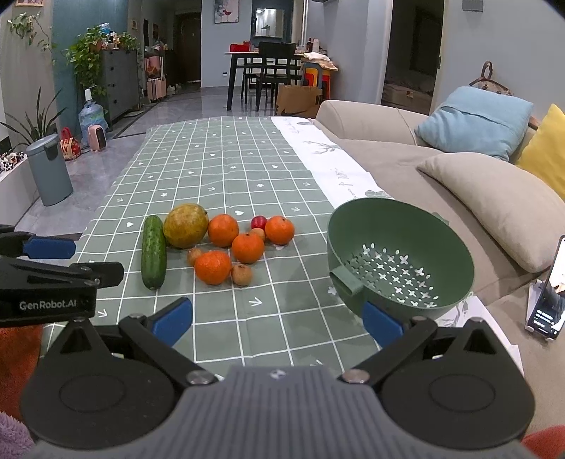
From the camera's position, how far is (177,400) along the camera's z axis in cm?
4.9

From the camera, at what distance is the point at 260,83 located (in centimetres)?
284.4

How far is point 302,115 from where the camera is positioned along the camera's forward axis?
8.162ft

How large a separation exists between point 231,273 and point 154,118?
122.33 inches

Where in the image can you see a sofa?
(405, 141)

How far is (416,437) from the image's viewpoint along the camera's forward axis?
3.5 centimetres

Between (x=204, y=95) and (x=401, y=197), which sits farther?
(x=204, y=95)

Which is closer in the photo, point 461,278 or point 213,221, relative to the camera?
point 461,278

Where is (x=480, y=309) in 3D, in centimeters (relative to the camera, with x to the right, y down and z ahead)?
(29.9, 10.6, 29.9)

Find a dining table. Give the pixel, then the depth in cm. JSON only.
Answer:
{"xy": [232, 73], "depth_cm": 278.2}

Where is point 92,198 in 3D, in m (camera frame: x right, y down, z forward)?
(-1.096, -0.232, 1.257)

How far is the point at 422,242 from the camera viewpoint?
353mm

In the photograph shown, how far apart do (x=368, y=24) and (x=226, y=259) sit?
2.606 metres

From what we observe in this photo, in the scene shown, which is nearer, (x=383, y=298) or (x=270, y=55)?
(x=383, y=298)

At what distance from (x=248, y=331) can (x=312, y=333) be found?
7.1cm

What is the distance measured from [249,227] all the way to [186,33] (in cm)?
581.3

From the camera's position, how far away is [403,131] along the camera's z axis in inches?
37.28

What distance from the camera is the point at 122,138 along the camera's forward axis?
2094 mm

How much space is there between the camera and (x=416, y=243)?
36.1 cm
